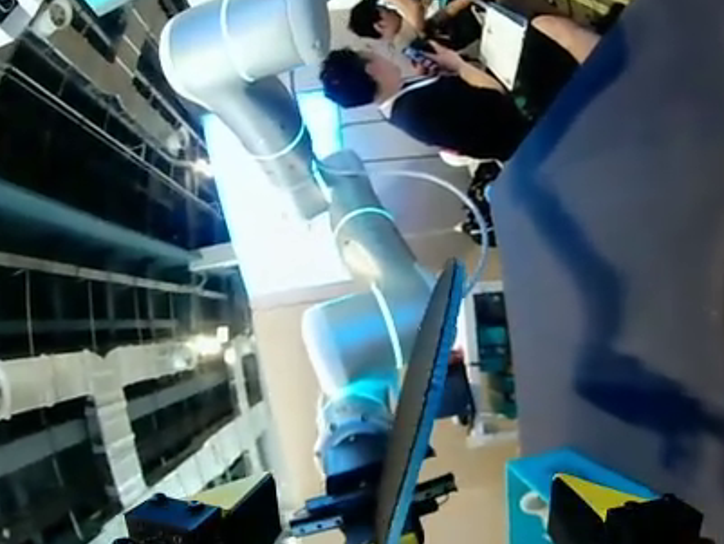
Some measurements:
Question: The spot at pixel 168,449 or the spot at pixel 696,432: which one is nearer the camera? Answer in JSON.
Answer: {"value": "spot at pixel 696,432"}

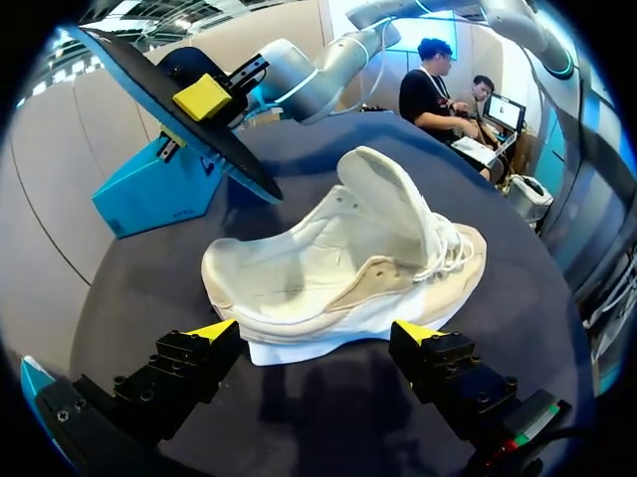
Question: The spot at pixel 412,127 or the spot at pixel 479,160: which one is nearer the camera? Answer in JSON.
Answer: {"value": "spot at pixel 412,127"}

